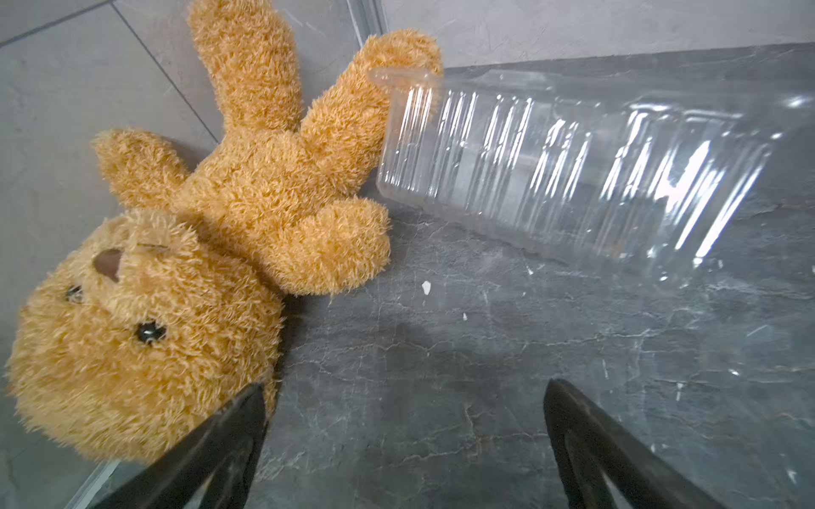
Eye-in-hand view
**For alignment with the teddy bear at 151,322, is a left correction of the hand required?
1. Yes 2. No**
1.

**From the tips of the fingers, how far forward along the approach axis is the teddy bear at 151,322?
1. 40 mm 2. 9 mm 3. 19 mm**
1.

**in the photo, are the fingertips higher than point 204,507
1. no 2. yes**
2.

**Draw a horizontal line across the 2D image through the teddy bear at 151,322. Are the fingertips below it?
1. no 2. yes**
2.

